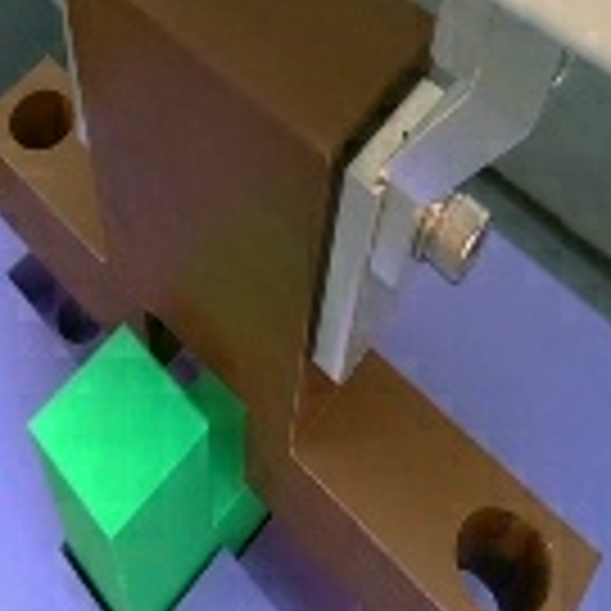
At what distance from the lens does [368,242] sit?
114 millimetres

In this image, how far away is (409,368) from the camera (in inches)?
9.28

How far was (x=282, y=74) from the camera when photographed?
11.1cm

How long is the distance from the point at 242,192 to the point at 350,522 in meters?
0.065

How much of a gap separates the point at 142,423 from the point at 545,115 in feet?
0.810

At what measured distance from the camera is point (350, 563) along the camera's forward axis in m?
0.168

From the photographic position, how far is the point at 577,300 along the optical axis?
0.255 metres

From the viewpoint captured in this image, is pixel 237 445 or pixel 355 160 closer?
pixel 355 160

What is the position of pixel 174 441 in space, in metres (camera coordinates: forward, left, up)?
(0.156, 0.030, -0.023)

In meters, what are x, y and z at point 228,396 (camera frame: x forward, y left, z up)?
(0.208, 0.023, -0.020)

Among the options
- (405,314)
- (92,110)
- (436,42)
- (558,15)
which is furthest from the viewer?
(405,314)

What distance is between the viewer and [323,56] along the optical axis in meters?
0.113

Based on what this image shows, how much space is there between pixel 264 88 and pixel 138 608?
0.364ft

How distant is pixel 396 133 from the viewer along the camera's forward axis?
11.2 centimetres

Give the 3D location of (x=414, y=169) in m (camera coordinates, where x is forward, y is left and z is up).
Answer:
(0.108, -0.015, 0.015)

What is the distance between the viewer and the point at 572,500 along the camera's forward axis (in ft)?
0.722

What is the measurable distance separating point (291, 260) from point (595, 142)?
0.817 ft

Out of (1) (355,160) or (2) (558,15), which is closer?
(2) (558,15)

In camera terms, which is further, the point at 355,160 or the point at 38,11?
the point at 38,11

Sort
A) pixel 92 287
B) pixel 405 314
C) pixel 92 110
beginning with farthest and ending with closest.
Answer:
pixel 405 314 > pixel 92 287 > pixel 92 110

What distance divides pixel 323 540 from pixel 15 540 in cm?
9.1

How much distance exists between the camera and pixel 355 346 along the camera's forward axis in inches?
5.28

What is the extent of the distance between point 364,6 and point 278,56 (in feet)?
0.055
